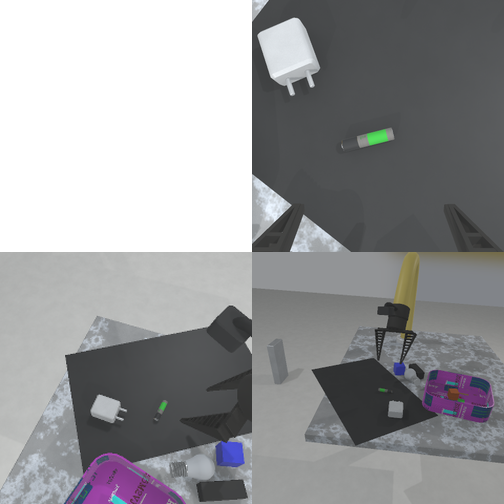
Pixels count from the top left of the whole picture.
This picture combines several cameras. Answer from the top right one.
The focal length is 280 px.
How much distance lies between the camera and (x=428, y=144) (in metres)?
0.237

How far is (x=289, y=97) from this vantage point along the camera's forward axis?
25.9 centimetres

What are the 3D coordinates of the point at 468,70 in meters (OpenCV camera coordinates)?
(0.079, -0.049, 0.246)

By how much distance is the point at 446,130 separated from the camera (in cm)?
23.7

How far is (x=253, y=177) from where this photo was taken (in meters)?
0.248

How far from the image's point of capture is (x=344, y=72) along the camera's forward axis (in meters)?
0.258

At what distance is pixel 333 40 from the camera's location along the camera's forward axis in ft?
0.872

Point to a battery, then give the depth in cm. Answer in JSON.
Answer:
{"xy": [367, 140], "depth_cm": 23.2}

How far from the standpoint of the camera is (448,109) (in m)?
0.241

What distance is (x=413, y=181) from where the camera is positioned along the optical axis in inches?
9.13

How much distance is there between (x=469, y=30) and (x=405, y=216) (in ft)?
0.566

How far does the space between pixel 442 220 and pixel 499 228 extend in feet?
0.143

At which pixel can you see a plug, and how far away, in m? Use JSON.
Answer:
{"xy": [289, 53], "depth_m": 0.239}

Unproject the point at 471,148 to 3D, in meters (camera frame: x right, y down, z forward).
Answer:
(0.078, 0.019, 0.232)
